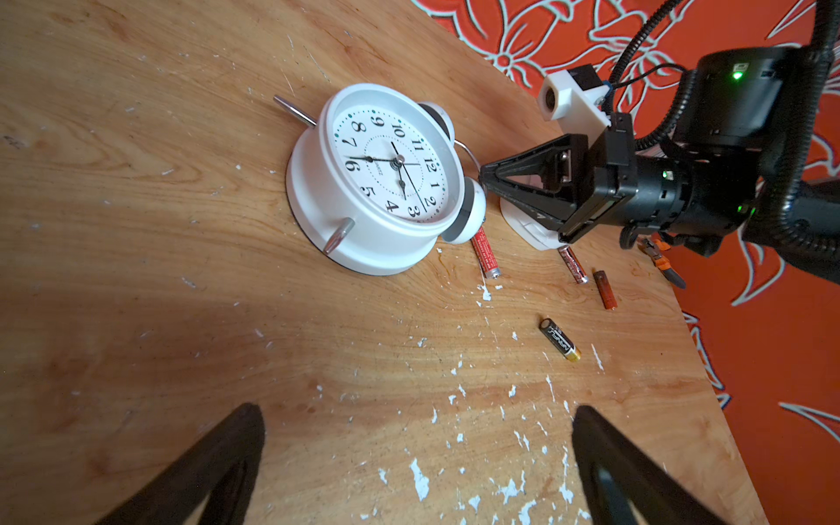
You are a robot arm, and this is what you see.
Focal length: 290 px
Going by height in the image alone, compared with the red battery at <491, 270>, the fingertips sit lower.
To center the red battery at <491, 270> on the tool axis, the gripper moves 5.9 centimeters to the right and 4.3 centimeters down.
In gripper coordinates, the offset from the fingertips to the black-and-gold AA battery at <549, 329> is 12.0 centimeters to the right, 10.0 centimeters down and 16.0 centimeters forward.
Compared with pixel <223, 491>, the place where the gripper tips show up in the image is higher.
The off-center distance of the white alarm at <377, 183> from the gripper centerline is 2.9 centimeters to the left.
